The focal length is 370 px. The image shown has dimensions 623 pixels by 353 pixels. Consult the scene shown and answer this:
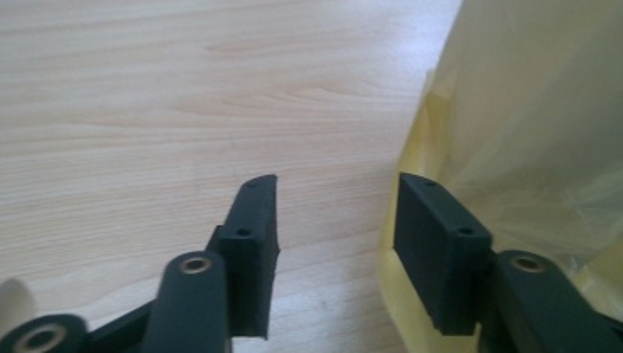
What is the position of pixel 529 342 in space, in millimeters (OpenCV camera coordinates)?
(32, 25, 54)

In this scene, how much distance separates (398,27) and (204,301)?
270 mm

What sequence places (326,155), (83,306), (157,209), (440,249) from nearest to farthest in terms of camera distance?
(440,249) < (83,306) < (157,209) < (326,155)

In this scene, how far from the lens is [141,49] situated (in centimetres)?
25.3

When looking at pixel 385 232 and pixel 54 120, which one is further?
pixel 54 120

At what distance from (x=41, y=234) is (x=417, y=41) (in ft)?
0.867

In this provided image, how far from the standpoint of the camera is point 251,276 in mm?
77

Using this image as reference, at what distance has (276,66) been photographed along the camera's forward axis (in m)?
0.249

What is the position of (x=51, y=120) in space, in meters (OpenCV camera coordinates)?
(-0.156, -0.034, 0.213)

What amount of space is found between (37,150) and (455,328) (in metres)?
0.227

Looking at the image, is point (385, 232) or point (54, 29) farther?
point (54, 29)

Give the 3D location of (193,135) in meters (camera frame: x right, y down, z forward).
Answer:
(-0.069, -0.024, 0.212)

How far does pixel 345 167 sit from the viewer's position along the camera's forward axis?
0.205 metres

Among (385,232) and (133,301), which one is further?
(385,232)

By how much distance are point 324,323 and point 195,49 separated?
20.2 centimetres

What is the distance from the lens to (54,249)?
0.169 meters

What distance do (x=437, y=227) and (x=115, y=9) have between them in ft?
0.993

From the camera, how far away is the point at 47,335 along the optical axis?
55 mm

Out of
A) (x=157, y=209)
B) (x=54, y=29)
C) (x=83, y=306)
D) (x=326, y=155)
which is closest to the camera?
(x=83, y=306)

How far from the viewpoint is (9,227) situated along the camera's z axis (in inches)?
6.83

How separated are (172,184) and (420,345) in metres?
0.144

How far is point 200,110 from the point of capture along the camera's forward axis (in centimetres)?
22.3

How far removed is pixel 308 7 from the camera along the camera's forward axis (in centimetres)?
28.9
